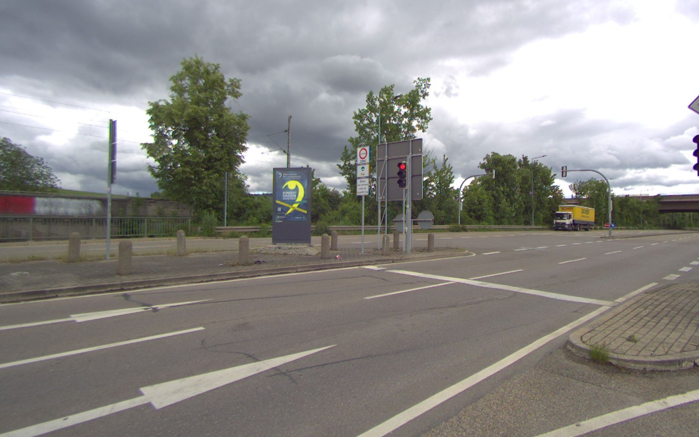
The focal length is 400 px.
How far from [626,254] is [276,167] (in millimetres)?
14629

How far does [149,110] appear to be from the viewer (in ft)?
74.9

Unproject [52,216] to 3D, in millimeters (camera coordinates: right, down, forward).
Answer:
(-17500, -117, 24433)

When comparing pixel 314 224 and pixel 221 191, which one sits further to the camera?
pixel 314 224

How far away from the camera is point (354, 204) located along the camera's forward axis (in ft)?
111

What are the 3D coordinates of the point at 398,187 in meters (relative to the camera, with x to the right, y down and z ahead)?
(2.05, -1.23, 16.44)

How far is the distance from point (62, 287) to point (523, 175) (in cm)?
6039

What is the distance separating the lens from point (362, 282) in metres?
8.61

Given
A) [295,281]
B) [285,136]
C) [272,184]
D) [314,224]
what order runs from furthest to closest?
[285,136] > [314,224] > [272,184] > [295,281]

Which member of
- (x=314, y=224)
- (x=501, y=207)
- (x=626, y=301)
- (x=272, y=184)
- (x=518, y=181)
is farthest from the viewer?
(x=518, y=181)

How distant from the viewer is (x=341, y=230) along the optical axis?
30457 mm

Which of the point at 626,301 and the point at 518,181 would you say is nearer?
the point at 626,301

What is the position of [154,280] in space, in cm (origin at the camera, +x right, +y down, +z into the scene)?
(-392, 121, 825)

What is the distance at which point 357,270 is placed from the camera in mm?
10265

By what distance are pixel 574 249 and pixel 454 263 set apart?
8979mm

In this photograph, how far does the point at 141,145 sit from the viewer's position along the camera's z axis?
2336 cm

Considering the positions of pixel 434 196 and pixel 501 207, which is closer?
pixel 434 196

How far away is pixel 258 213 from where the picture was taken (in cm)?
2693

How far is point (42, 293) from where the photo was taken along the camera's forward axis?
7031 millimetres

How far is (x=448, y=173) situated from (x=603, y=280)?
37.7 m

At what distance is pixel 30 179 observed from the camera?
42.4 meters

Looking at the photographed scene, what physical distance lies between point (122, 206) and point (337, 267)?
860 inches

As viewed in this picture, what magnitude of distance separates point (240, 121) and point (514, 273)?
20.5 metres
